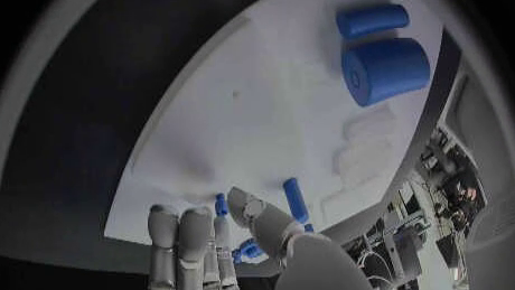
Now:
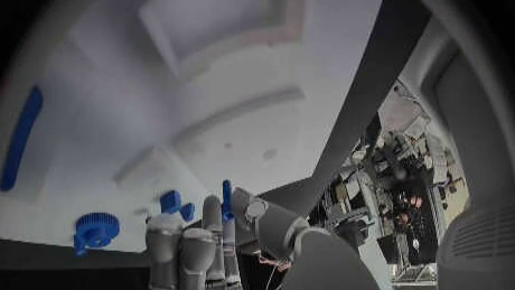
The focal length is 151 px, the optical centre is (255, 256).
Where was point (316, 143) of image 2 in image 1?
[382, 187]
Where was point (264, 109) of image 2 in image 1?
[363, 183]
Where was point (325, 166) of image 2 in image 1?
[386, 195]
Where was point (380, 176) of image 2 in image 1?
[431, 173]
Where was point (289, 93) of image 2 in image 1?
[374, 174]
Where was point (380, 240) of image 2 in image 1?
[438, 242]
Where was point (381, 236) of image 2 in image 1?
[439, 238]
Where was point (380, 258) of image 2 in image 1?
[439, 262]
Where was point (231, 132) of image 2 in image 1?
[348, 194]
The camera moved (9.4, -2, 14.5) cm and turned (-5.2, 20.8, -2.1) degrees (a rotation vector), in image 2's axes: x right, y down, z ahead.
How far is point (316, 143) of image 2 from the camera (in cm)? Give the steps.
In image 1: (382, 187)
Lens distortion: too large to triangulate
Depth by eye ≈ 15.9 cm
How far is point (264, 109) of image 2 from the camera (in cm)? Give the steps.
In image 1: (363, 183)
Lens distortion: too large to triangulate
Depth by eye ≈ 9.7 cm
